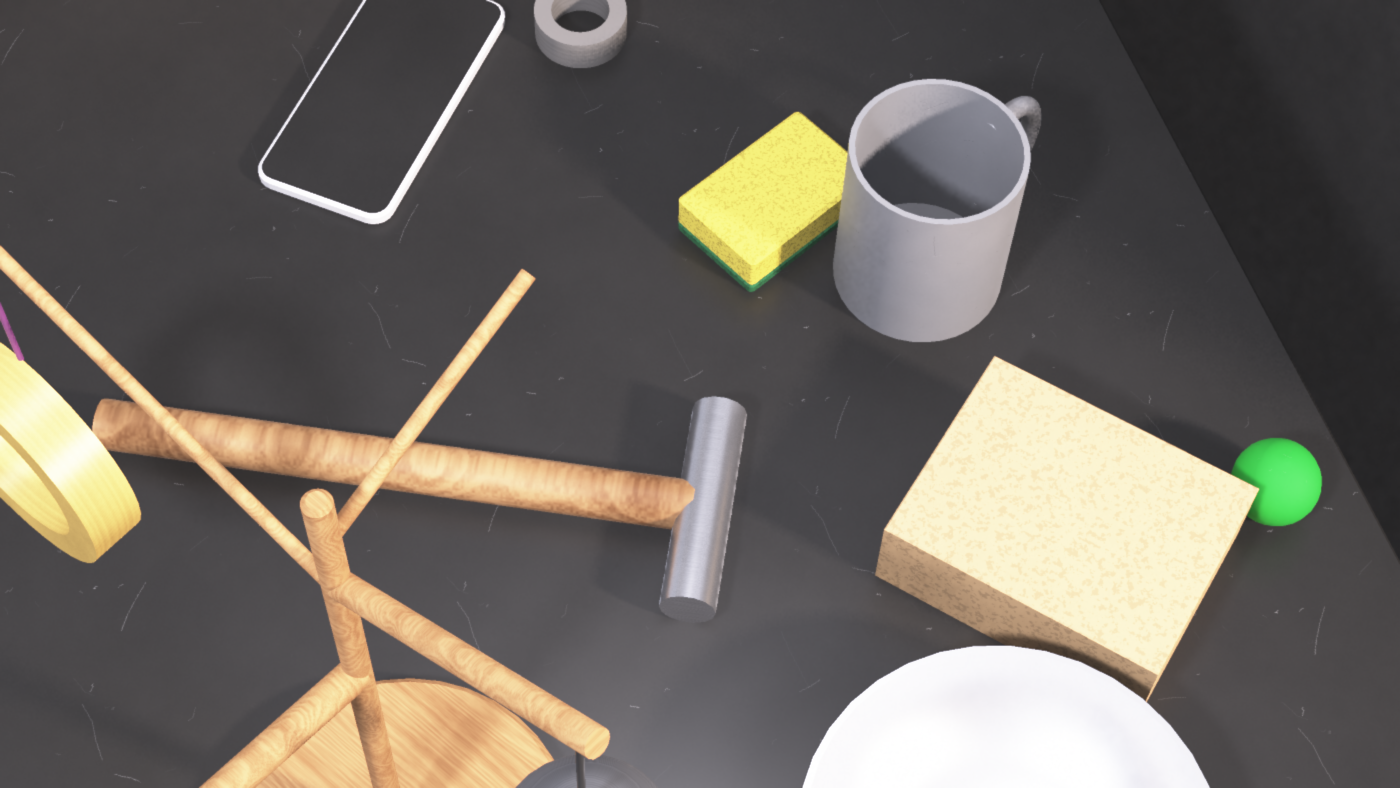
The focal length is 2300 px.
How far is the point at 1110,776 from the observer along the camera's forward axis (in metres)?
1.038

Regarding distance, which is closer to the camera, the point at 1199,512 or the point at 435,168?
the point at 1199,512

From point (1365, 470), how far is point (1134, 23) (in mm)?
408

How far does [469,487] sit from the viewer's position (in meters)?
1.103

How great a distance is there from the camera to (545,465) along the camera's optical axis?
1.105m

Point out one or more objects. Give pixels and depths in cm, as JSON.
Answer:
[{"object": "mug", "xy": [934, 176], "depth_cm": 119.5}, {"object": "ball", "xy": [1279, 480], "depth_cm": 109.3}]

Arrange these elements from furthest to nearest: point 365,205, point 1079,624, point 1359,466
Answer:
1. point 1359,466
2. point 365,205
3. point 1079,624

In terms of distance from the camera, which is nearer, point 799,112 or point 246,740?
point 246,740

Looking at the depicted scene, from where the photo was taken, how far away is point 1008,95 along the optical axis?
4.138ft

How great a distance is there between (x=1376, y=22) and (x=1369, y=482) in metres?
0.339

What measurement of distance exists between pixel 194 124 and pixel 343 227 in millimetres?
108

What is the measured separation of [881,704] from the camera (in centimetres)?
103.0

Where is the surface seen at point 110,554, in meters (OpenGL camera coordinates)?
(-0.282, -0.077, -1.102)

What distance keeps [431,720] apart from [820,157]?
364 millimetres

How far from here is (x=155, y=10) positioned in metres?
1.278

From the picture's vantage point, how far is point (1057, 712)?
1.045 meters

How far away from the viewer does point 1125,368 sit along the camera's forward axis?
117.1 cm

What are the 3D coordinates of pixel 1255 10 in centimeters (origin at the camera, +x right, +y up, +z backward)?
(38.1, 26.3, -157.7)
